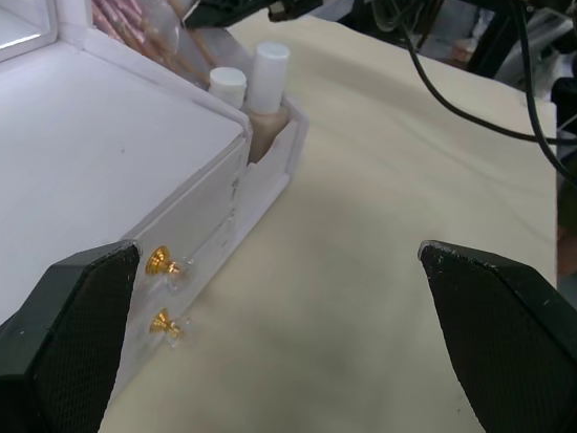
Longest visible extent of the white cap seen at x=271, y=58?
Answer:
It's 4.7 cm long.
